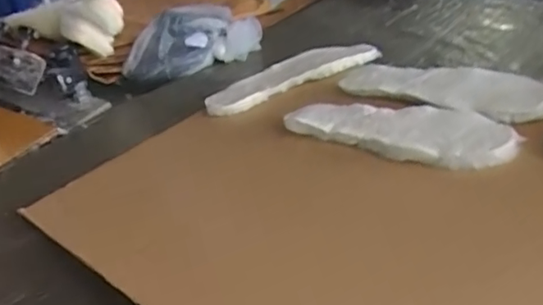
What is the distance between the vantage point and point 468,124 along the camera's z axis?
59.6 centimetres

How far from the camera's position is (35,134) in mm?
863

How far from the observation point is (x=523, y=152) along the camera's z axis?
551 mm

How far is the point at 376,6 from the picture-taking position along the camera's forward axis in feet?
3.658

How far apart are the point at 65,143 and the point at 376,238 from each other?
1.645ft

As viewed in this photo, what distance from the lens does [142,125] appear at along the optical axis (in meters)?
0.872

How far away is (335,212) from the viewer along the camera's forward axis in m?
0.627

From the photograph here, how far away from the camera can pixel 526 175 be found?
53.5cm

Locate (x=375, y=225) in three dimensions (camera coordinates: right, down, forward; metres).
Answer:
(0.110, 0.077, 0.590)

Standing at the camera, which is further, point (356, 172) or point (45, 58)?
point (45, 58)

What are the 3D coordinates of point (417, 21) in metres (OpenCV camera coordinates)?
(0.272, -0.244, 1.042)

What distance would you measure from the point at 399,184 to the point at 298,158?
14.6cm

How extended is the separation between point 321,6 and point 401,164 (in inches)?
26.28

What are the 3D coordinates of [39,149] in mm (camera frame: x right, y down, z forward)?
(-342, -4, 824)

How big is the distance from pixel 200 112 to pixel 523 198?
48.2 cm

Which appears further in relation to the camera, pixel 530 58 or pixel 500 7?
pixel 500 7

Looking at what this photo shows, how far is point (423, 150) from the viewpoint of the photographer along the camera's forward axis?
0.569 m

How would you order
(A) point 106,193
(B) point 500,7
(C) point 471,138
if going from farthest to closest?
(B) point 500,7
(A) point 106,193
(C) point 471,138

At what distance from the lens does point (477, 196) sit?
0.542 metres

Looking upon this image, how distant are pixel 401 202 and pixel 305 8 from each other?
2.273ft

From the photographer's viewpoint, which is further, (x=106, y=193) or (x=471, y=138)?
(x=106, y=193)

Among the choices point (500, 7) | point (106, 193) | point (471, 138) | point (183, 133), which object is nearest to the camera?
point (471, 138)

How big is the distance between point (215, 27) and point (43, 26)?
27.8 centimetres
